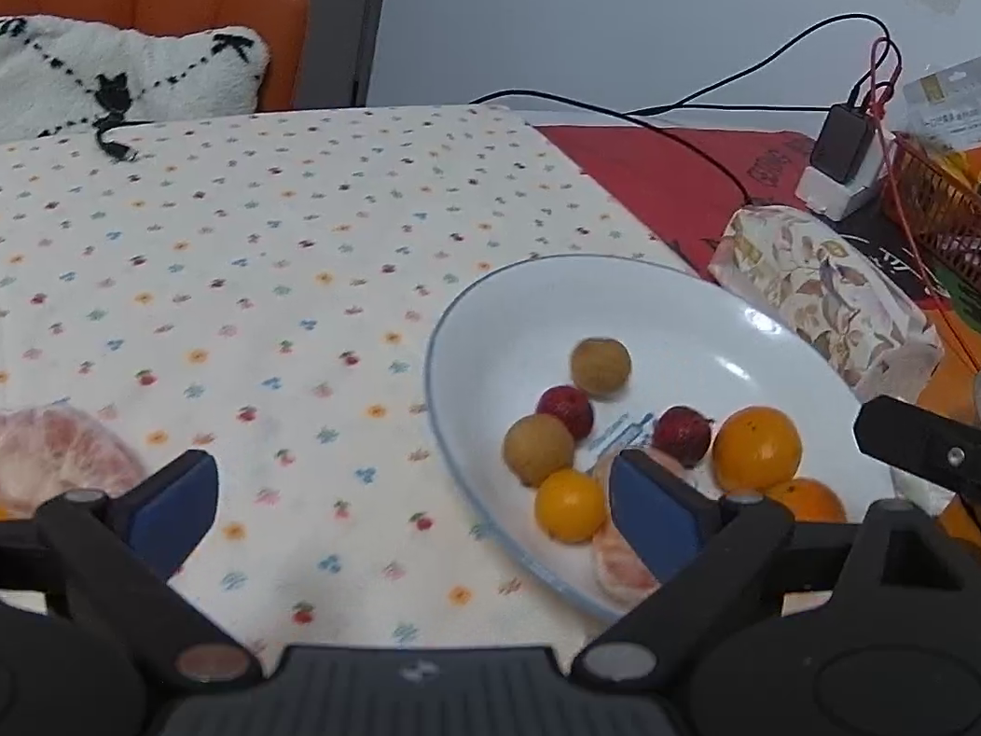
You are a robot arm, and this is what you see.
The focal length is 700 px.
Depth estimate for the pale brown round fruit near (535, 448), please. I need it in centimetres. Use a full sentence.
Along the camera's viewing axis, the pale brown round fruit near (535, 448) is 24.3 centimetres out.
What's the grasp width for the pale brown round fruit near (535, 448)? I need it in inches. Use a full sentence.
A gripper closing on the pale brown round fruit near (535, 448) needs an opening of about 1.0 inches.
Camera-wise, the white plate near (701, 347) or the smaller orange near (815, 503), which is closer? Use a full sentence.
In the comparison between the white plate near (701, 347) and the smaller orange near (815, 503), the closer to the camera is the smaller orange.
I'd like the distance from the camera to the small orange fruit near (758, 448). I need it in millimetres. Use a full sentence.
From the viewpoint of this photo, the small orange fruit near (758, 448) is 245 millimetres away.
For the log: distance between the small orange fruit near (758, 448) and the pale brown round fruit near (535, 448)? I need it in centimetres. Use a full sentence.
Measured in 3D, the distance from the small orange fruit near (758, 448) to the pale brown round fruit near (535, 448) is 9.2 centimetres.
